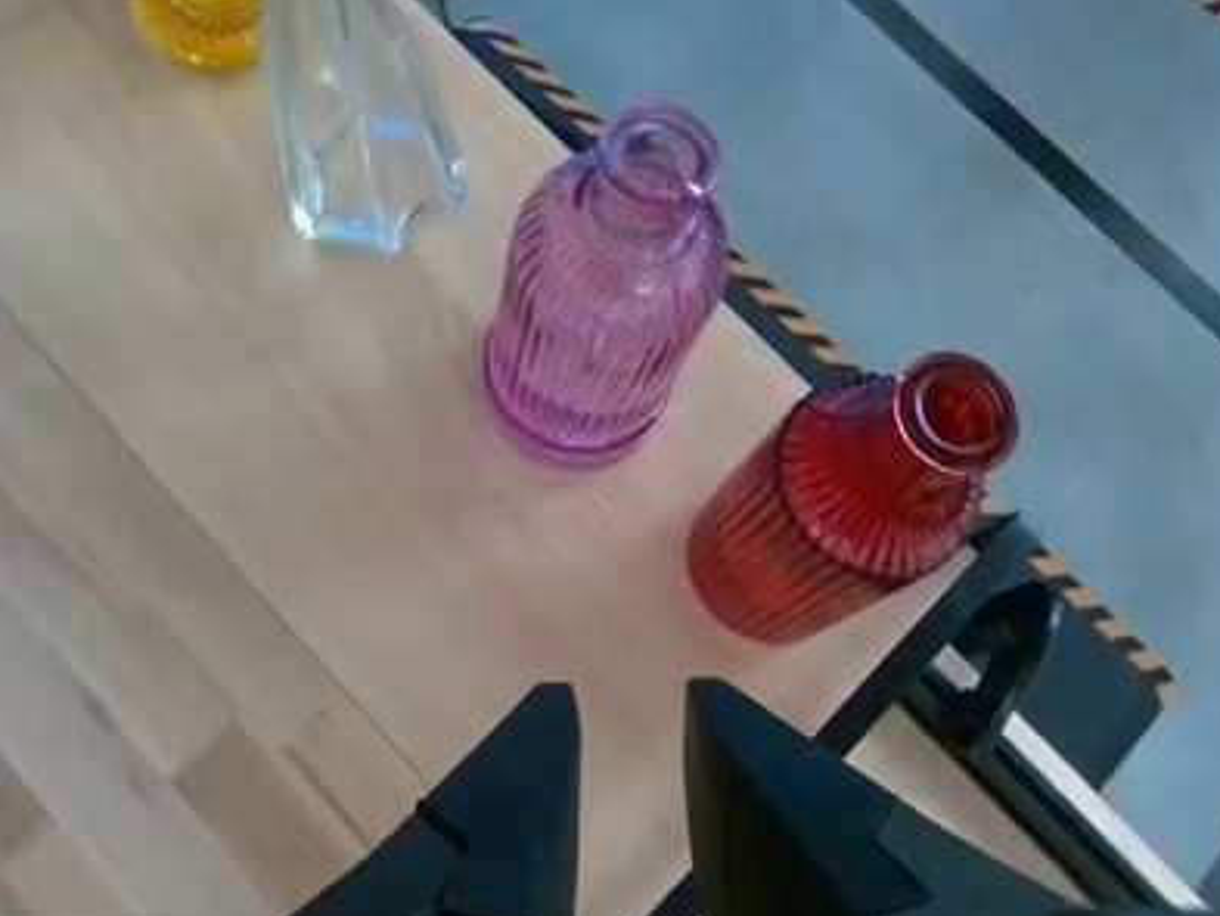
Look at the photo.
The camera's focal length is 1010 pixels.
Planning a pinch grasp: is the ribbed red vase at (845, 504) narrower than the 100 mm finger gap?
Yes.

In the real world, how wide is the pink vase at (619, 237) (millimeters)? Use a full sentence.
To fit around the pink vase at (619, 237), the fingers should spread 58 mm.

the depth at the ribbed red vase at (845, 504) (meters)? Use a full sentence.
The depth of the ribbed red vase at (845, 504) is 0.252 m.

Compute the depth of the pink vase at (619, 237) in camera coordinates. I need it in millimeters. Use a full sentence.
From the lens, the pink vase at (619, 237) is about 250 mm away.

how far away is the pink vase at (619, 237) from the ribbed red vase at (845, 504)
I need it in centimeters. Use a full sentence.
The distance separating the ribbed red vase at (845, 504) and the pink vase at (619, 237) is roughly 8.8 cm.

